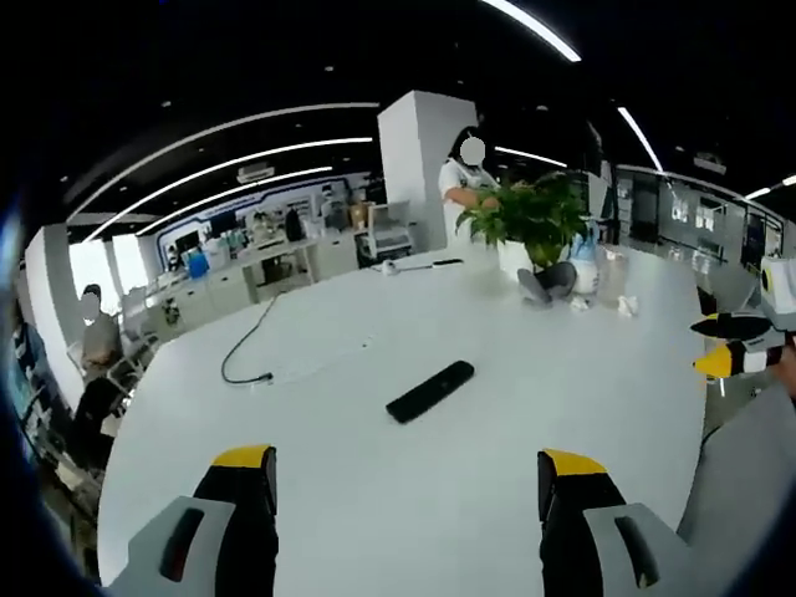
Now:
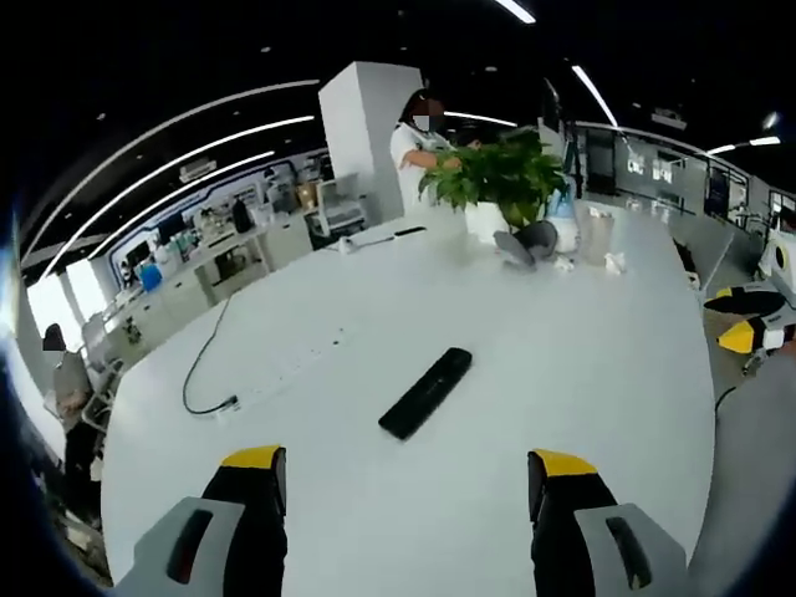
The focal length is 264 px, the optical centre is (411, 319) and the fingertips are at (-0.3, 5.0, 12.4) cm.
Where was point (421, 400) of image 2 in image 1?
[425, 396]
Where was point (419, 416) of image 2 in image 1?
[421, 408]
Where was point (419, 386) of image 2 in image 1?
[426, 385]
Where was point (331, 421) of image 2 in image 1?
[347, 404]
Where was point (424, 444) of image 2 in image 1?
[420, 431]
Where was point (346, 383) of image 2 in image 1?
[366, 377]
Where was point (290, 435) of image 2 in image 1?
[307, 415]
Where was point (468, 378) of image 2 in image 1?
[469, 385]
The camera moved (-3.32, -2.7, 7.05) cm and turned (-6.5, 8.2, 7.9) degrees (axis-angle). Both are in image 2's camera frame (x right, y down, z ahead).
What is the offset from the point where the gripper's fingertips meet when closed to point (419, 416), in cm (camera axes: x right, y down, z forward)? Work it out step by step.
In image 1: (421, 408)
Lens distortion: small
Without the rotation = (421, 408) rotated by (6.5, -8.2, -7.9) degrees = (393, 376)
Parallax in y = 376 - 416 = -40 px
Pixels from centre = 376 - 319 = 57 px
Depth = (focal length × move down - pixels from centre × move ahead) / parallax = (264 × (-2.7) - 57 × 7.05) / (-40) = (-712.8 - 401.85) / (-40) = -1114.65 / (-40) = 27.9 cm
Right of the camera ≈ 0.9 cm
Down from the camera ≈ 10.7 cm
Offset = (right, down, depth) - fingertips = (0.9, 10.7, 27.9) - (-0.3, 5.0, 12.4) = (1.2, 5.7, 15.5) cm
Between the fingers? no
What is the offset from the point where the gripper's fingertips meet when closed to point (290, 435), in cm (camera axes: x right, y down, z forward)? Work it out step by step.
In image 1: (307, 415)
Lens distortion: too large to triangulate
Depth by eye ≈ 28.5 cm
Right of the camera ≈ -15.3 cm
Down from the camera ≈ 14.7 cm
Offset = (right, down, depth) - fingertips = (-15.3, 14.7, 28.5) - (-0.3, 5.0, 12.4) = (-15.0, 9.7, 16.1) cm
Between the fingers? no
